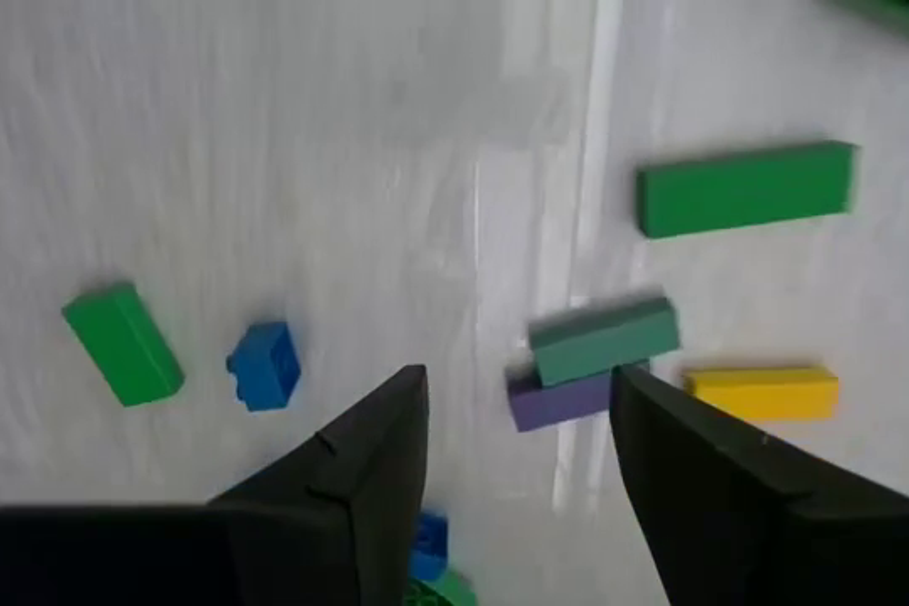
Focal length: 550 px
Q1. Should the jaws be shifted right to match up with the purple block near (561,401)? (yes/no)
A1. yes

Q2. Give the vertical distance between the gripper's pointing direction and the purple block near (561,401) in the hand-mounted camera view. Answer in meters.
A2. down: 0.092

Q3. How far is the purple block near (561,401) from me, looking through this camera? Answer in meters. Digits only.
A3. 0.283

